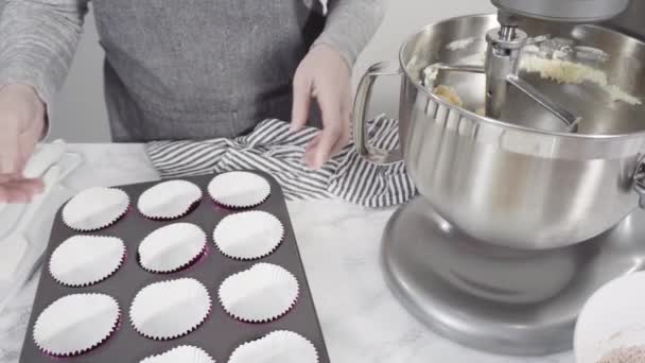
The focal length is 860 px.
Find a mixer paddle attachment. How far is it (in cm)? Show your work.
Pixel: (506, 73)
Edges: (437, 63), (577, 128)
Size in the image = sqrt((577 - 437)^2 + (128 - 63)^2) = 154 px
Physical size ≈ 14.1 cm
Distance = focal length * physical size / size in the image = 860 * 14.1 / 154 = 78.7 cm
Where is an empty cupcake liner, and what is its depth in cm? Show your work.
Pixel: (75, 324)
Edges: (34, 341), (118, 307)
Size in the image = sqrt((118 - 34)^2 + (341 - 307)^2) = 91 px
Physical size ≈ 8.4 cm
Distance = focal length * physical size / size in the image = 860 * 8.4 / 91 = 79.4 cm
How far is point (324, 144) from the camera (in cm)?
93.2
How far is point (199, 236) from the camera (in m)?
0.883
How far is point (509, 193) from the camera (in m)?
0.739
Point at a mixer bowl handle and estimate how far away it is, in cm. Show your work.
Pixel: (363, 110)
Edges: (371, 161), (373, 65)
Size in the image = sqrt((373 - 371)^2 + (161 - 65)^2) = 96 px
Physical size ≈ 9.6 cm
Distance = focal length * physical size / size in the image = 860 * 9.6 / 96 = 86.0 cm
